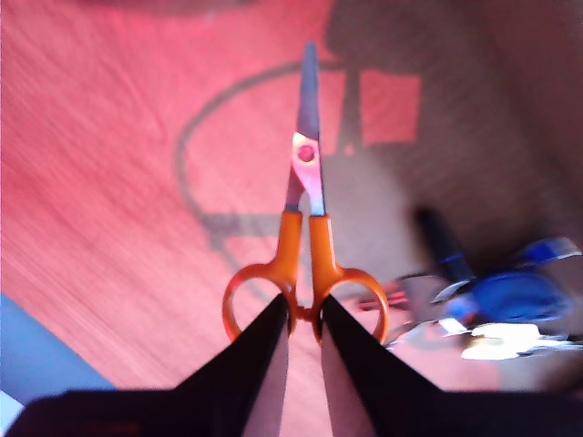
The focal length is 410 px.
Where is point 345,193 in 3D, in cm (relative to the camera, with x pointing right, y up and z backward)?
(2.1, 1.1, -17.9)

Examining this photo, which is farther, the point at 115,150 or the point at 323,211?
the point at 115,150

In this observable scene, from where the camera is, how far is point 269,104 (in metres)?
0.167

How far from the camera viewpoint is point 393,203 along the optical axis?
0.179 meters

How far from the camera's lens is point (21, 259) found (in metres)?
0.198

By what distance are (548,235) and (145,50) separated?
184 mm

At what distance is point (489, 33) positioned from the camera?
6.05 inches

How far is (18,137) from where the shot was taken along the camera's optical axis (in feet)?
0.578

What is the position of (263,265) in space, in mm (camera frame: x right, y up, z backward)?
(-10, -15, -129)

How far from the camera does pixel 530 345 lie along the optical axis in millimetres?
196

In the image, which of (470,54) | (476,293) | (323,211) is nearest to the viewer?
(323,211)

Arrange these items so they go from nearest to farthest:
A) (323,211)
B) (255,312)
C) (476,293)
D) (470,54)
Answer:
(323,211) → (470,54) → (476,293) → (255,312)

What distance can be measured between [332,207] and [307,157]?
61mm

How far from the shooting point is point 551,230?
180 millimetres

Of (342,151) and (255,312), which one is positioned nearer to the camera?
(342,151)

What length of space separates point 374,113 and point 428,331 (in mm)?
108

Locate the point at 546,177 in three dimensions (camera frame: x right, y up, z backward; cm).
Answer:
(10.3, 1.7, -17.2)

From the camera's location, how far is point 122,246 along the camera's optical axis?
19.3cm

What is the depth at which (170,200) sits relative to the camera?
0.184 metres

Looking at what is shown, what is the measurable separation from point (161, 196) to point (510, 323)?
0.540 feet

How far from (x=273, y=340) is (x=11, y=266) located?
6.53 inches

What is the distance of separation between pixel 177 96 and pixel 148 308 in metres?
0.104

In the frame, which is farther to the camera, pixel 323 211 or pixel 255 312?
pixel 255 312
